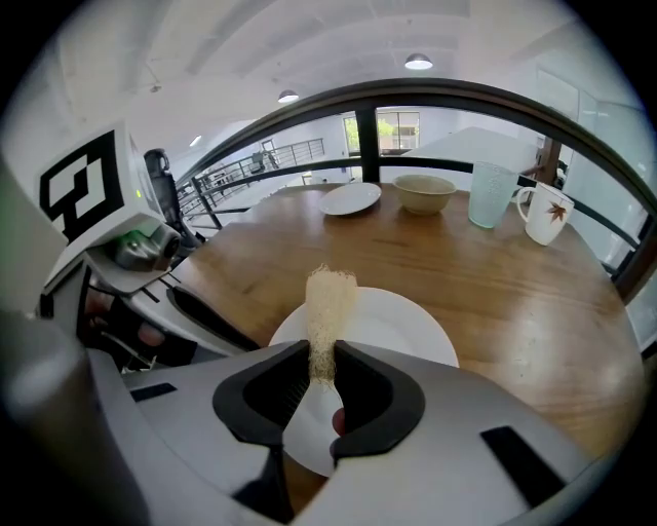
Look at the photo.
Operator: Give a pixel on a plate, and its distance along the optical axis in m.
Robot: [401, 317], 0.125 m
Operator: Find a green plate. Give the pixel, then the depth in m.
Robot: Not in view.
